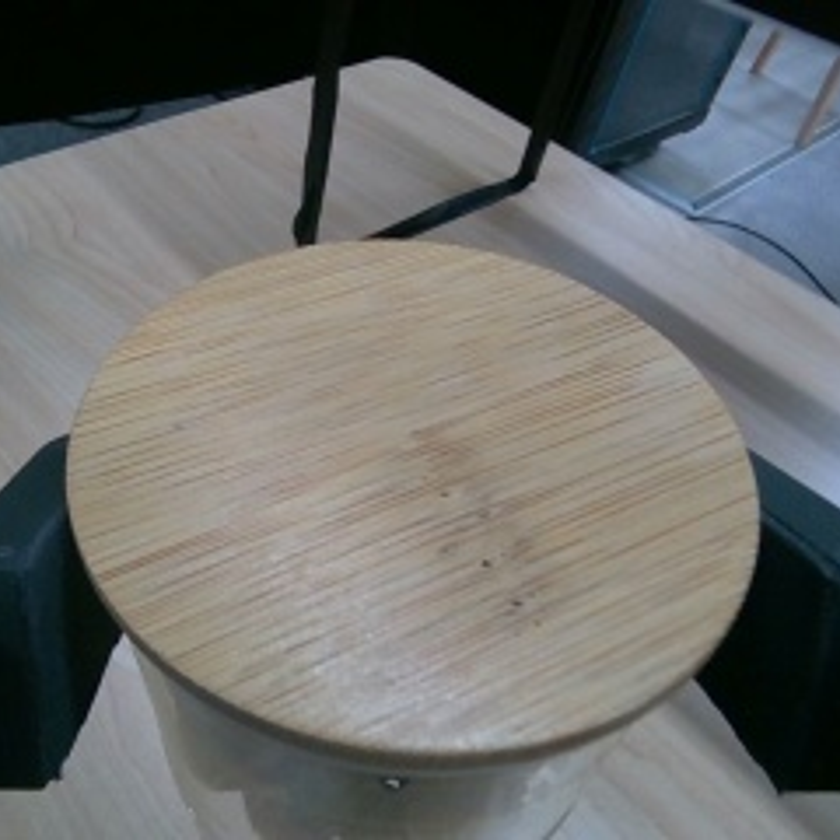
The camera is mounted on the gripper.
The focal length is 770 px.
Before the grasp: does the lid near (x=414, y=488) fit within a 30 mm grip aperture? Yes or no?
no
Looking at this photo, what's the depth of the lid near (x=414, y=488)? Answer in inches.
2.8
